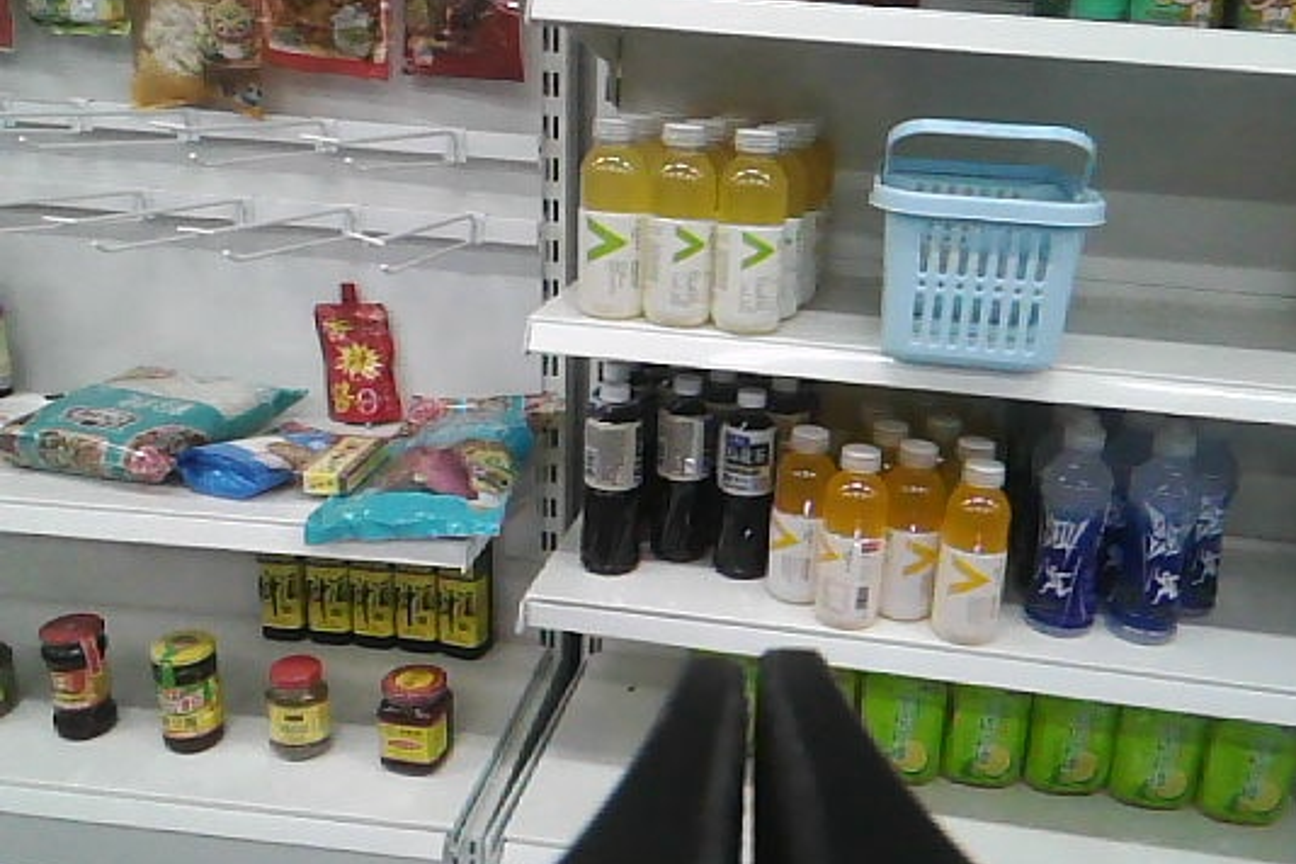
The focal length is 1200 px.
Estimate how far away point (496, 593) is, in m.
1.615
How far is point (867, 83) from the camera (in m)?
1.356
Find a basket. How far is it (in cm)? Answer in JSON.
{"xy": [986, 243], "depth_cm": 100.8}
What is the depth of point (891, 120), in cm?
136.0
